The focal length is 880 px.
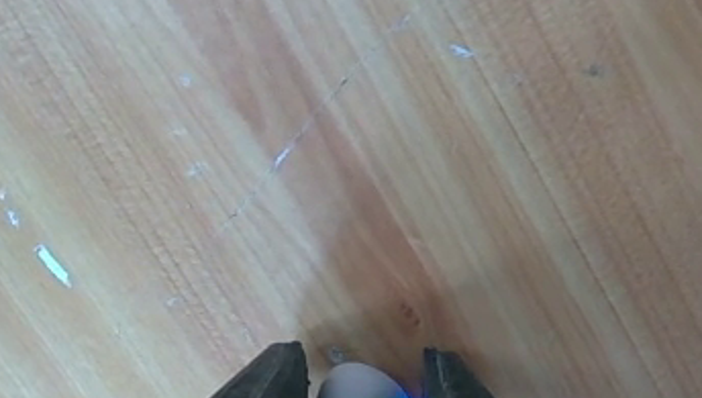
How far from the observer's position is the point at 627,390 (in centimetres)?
14.2

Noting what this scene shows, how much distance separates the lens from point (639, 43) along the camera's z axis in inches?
4.95

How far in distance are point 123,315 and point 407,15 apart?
0.07m

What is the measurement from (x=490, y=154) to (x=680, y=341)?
0.04 meters

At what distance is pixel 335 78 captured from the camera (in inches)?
5.45

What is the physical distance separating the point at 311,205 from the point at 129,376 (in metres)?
0.05

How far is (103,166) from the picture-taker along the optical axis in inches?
6.02

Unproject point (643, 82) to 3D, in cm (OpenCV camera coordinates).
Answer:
(4.3, -1.7, 12.7)

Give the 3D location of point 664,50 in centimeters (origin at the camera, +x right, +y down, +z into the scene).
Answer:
(4.5, -2.1, 12.5)

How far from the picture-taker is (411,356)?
0.490 ft

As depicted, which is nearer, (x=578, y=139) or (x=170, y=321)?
(x=578, y=139)

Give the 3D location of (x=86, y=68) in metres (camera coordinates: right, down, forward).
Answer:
(-0.043, -0.021, 0.148)

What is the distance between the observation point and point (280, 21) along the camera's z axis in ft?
0.45

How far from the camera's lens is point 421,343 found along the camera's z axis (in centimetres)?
14.8

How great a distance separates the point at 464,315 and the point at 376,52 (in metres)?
0.04

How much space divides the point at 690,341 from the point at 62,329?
4.42 inches

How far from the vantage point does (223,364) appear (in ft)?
0.52

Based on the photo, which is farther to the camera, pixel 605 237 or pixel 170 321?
pixel 170 321

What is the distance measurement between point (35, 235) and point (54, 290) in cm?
1.1

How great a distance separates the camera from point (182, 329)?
0.16 meters
